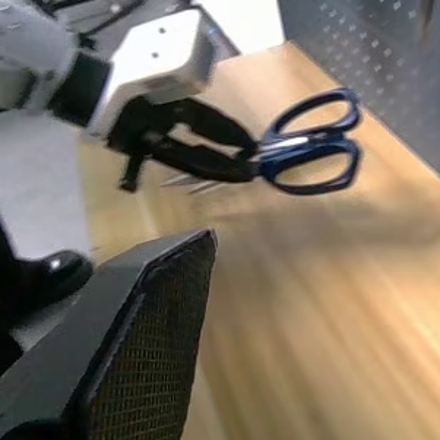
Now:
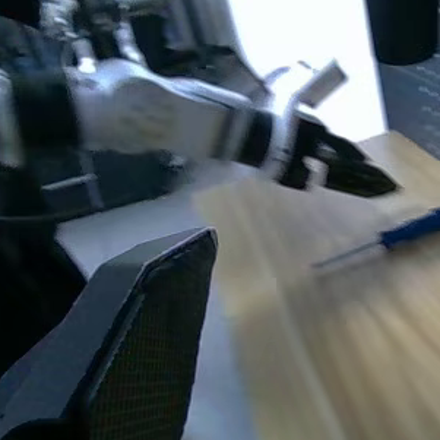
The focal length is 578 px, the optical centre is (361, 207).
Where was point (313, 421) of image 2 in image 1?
hidden
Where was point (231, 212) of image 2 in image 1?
hidden
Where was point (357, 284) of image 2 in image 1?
[235, 209]
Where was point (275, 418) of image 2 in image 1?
hidden
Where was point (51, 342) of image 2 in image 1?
on the gripper
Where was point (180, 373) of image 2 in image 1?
on the gripper
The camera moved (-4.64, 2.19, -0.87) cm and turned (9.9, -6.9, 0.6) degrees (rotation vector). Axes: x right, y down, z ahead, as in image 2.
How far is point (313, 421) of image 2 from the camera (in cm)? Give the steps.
In image 1: hidden, so can't triangulate
Depth: about 39.8 cm
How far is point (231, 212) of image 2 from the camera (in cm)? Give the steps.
In image 1: hidden, so can't triangulate
Depth: about 71.2 cm
